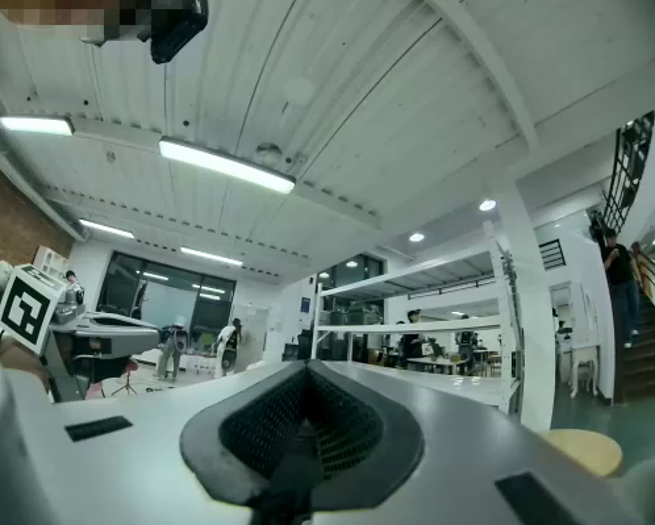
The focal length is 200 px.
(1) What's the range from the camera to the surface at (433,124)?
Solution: approx. 1.37 m
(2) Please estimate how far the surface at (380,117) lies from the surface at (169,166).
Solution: approx. 2.29 m
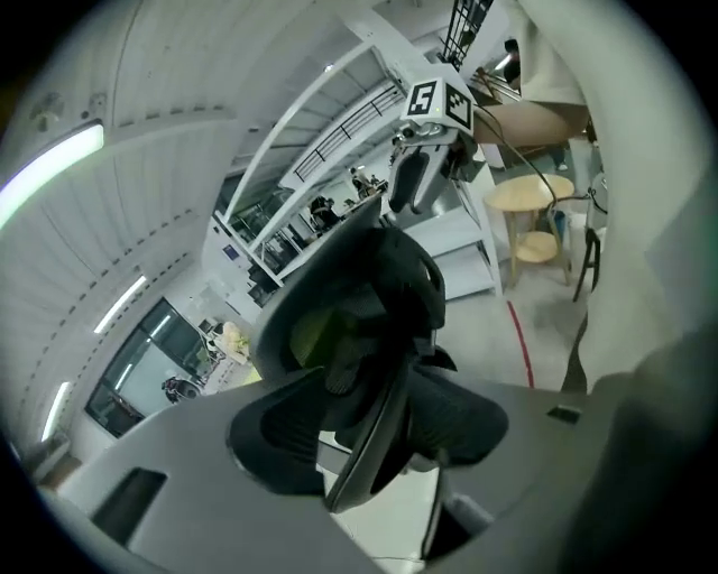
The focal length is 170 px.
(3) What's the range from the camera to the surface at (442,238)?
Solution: approx. 1.13 m
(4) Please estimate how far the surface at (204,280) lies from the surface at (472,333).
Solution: approx. 5.31 m
